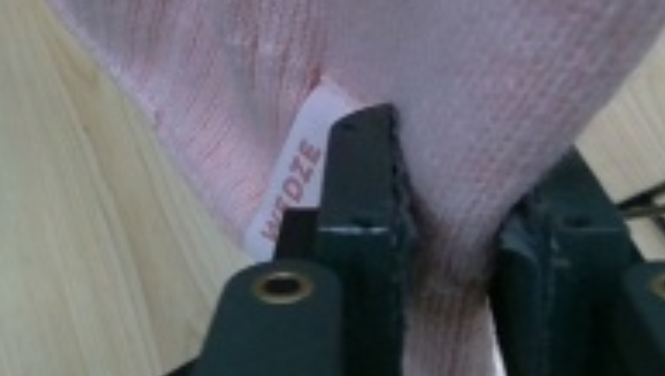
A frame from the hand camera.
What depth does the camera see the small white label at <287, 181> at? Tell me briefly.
Around 6.4 inches.
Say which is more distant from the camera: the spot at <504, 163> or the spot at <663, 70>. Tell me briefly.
The spot at <663, 70> is further away.
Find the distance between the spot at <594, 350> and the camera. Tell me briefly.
Its depth is about 3.1 inches.
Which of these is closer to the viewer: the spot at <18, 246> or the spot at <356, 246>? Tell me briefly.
The spot at <356, 246>, it seems.
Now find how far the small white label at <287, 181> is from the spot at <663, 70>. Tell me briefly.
It's about 9.7 inches.
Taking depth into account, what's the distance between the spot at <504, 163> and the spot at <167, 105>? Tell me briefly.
~4.3 inches
